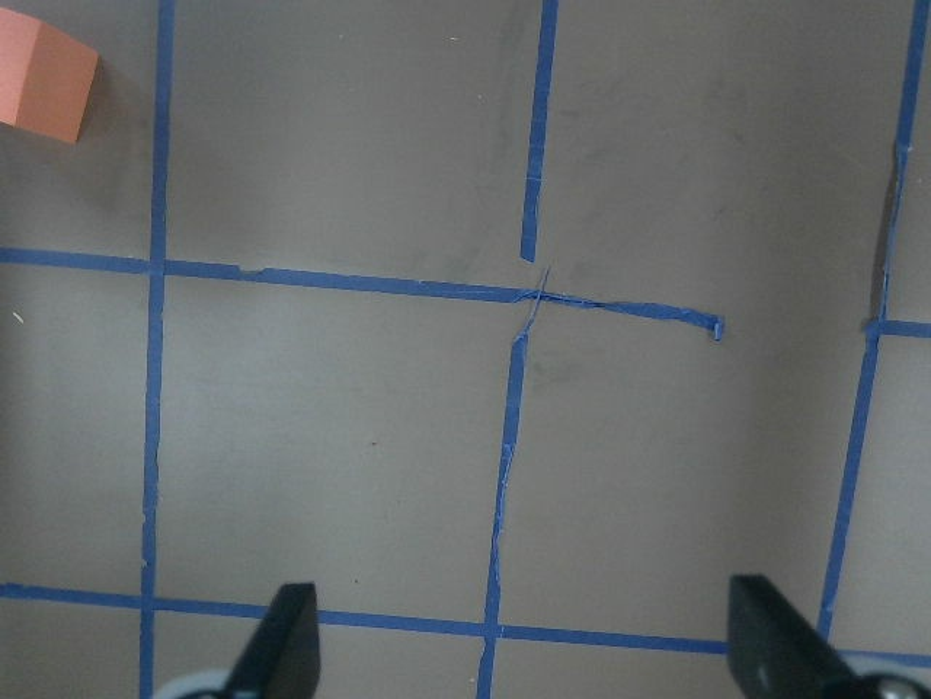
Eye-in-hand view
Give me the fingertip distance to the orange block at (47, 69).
41.0cm
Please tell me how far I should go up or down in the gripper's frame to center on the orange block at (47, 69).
19.7cm up
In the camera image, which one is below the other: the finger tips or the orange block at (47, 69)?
the finger tips
